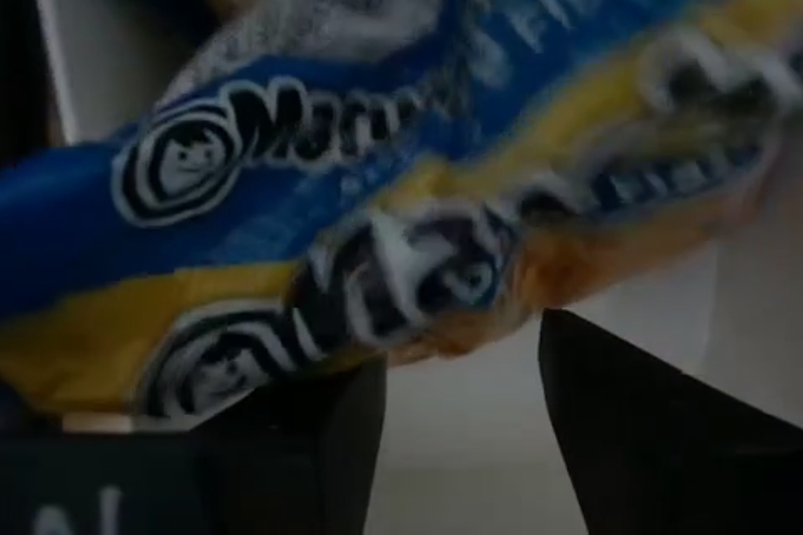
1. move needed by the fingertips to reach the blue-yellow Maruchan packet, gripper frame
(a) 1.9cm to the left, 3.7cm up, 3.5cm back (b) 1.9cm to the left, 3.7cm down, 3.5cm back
(a) 1.9cm to the left, 3.7cm up, 3.5cm back
